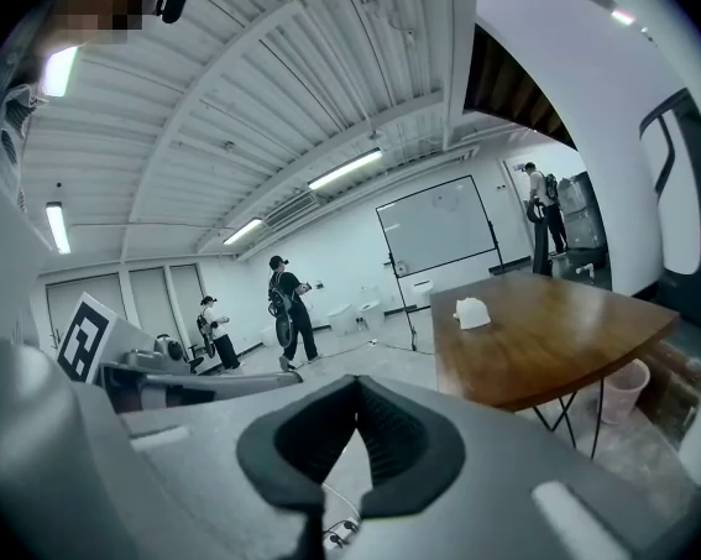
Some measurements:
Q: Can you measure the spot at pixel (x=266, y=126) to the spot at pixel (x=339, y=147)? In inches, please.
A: 37.8 inches
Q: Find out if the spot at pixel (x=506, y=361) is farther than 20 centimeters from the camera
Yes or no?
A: yes
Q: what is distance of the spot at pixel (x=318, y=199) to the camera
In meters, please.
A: 3.616 meters
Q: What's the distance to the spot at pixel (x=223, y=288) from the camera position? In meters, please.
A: 4.303 meters
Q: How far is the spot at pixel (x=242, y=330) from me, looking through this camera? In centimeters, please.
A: 447.6 centimeters
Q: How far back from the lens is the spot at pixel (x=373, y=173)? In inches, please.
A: 137.8 inches
